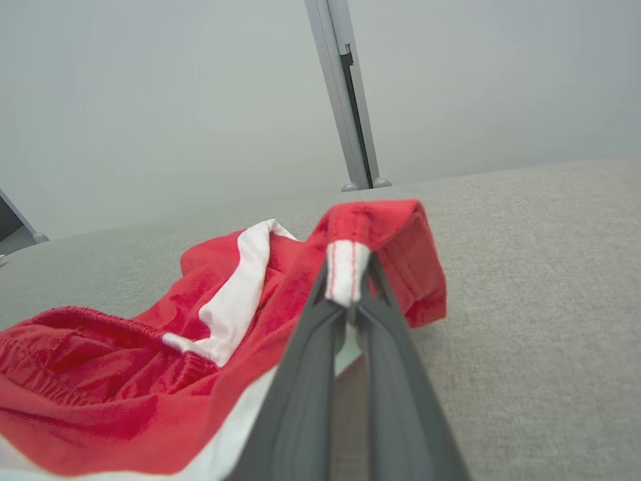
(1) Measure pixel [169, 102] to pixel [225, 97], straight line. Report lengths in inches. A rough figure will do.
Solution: Approximately 5 in.
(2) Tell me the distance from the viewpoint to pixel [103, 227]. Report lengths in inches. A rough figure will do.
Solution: Approximately 37 in.
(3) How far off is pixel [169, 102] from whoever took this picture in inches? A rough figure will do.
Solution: Approximately 27 in.
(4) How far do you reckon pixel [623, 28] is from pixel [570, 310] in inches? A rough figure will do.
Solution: Approximately 21 in.
